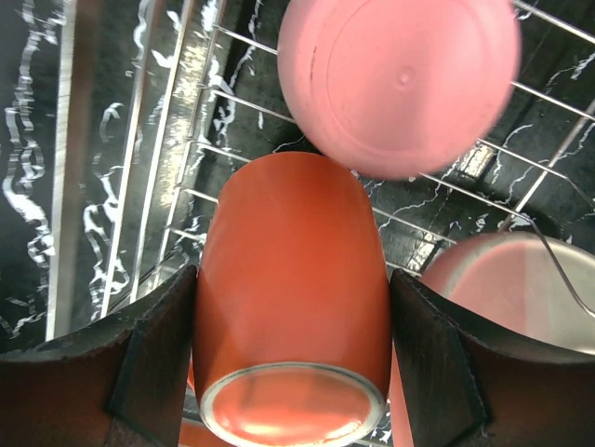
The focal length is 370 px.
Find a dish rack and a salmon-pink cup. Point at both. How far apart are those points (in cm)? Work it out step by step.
Dish rack: at (195, 92), depth ≈ 21.6 cm
Salmon-pink cup: at (292, 346), depth ≈ 9.9 cm
Gap in the image plane ≈ 12.8 cm
Depth gap = 21.6 - 9.9 = 11.7 cm
Straight-line distance = √(gap in the image plane² + depth gap²) = √(12.8² + 11.7²) = 17.3 cm
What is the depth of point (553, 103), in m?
0.211
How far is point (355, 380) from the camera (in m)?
0.101
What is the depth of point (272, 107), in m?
0.218
